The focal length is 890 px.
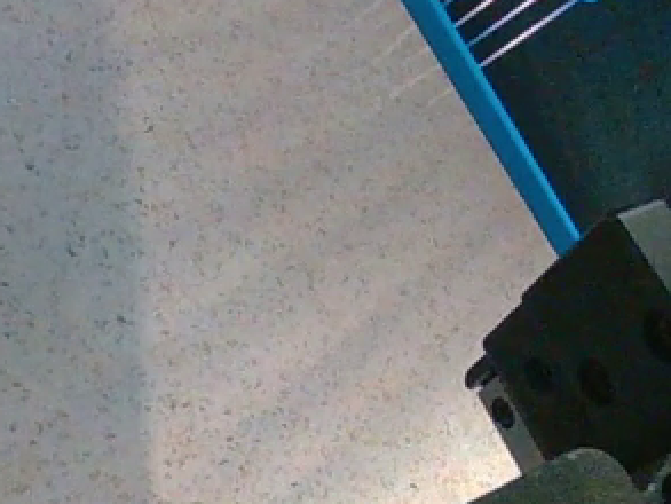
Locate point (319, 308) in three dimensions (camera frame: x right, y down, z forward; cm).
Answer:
(-0.8, 2.8, 43.1)

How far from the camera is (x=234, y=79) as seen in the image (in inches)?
18.30

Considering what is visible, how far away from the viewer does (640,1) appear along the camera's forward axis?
672mm

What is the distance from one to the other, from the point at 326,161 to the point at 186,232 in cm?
13.0

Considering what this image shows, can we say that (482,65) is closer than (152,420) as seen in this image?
No

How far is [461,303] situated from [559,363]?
0.40 metres

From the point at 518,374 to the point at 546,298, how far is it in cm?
1.8

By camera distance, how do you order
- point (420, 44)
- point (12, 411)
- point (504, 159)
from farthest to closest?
point (504, 159), point (420, 44), point (12, 411)

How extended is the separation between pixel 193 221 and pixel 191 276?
0.03 m

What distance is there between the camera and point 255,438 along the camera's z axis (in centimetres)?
36.0

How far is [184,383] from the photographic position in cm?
34.5

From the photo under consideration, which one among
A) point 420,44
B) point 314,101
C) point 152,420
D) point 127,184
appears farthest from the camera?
point 420,44

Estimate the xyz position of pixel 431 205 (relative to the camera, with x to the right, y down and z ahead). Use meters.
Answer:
(0.057, -0.027, 0.561)

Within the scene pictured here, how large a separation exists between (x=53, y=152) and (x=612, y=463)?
291 millimetres

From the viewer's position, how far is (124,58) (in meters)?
0.41

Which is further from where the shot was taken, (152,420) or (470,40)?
(470,40)

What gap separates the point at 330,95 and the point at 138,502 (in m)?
0.30

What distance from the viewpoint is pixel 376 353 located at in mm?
449

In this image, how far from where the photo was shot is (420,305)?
499mm

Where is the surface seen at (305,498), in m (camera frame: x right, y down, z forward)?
(-0.012, 0.103, 0.365)

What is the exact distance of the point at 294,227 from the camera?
1.461 feet

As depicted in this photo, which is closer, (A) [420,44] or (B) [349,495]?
(B) [349,495]

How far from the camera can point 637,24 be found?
2.220 feet
